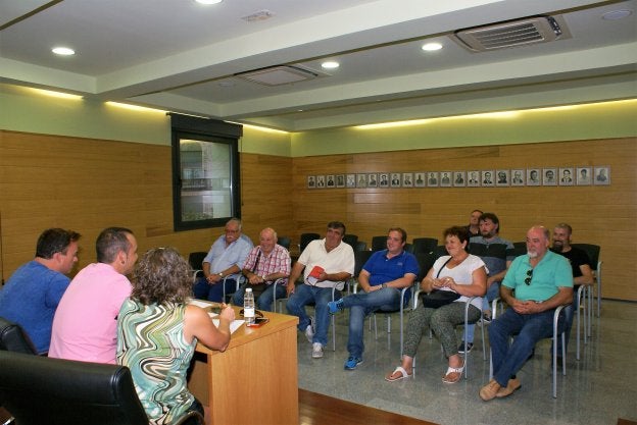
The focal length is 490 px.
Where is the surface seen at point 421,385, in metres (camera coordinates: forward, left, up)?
(3.81, -0.80, -1.35)

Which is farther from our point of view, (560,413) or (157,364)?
(560,413)

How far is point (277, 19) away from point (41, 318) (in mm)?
2622

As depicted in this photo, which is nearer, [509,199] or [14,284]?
[14,284]

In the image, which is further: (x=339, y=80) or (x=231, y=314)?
(x=339, y=80)

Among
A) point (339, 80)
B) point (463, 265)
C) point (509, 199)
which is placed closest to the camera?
point (463, 265)

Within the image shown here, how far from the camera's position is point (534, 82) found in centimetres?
519

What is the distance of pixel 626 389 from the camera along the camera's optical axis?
3631 mm

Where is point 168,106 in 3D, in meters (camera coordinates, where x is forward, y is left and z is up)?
(6.34, 1.94, 1.38)

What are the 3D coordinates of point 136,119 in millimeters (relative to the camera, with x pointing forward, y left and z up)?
(6305, 2353, 1200)

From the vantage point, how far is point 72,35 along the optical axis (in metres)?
3.97

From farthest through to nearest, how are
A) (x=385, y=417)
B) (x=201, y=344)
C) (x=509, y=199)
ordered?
(x=509, y=199) → (x=385, y=417) → (x=201, y=344)

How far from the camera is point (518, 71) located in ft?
16.1

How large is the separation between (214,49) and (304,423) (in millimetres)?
3160

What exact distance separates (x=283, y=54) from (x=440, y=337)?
265cm

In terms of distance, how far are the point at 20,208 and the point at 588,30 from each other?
18.4 feet

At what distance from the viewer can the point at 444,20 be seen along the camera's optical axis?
3.30m

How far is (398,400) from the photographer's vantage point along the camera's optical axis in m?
3.56

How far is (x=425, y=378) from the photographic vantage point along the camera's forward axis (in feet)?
12.9

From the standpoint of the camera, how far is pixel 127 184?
243 inches

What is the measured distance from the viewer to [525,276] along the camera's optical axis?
3900 millimetres

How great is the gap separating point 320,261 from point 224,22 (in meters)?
2.41

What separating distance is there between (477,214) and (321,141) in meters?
3.55
